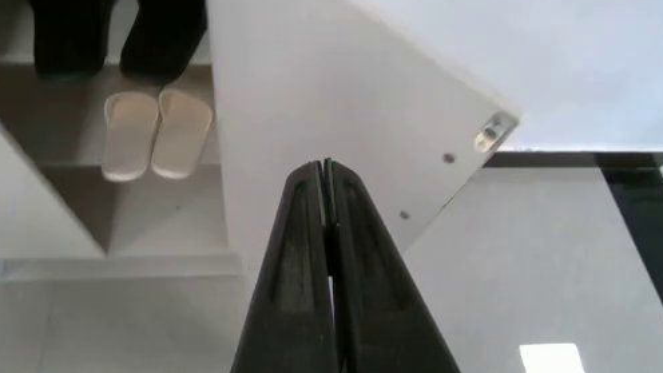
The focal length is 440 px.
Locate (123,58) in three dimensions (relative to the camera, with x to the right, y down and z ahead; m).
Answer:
(-0.247, -0.153, 0.501)

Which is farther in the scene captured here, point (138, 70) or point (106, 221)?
point (106, 221)

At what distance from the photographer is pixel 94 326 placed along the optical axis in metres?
0.886

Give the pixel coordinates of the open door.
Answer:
(321, 80)

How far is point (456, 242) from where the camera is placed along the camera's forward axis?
109.8 centimetres

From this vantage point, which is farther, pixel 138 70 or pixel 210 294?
pixel 210 294

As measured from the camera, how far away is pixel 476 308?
1.035m

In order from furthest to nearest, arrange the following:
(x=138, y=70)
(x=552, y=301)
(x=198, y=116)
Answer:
(x=552, y=301) > (x=198, y=116) > (x=138, y=70)

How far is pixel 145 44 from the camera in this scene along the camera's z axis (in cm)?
50.9

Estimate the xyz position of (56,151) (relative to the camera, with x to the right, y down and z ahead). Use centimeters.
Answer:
(-46.9, -6.0, 70.5)

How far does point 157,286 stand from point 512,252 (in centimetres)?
85.0

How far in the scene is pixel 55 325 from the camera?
0.873 metres

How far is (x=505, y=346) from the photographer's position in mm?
1008

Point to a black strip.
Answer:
(655, 227)

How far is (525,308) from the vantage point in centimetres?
105.5

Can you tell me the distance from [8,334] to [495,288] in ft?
3.581

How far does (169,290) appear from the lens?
0.938 metres

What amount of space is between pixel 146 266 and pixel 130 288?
57 millimetres

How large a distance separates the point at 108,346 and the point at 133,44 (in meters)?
0.675
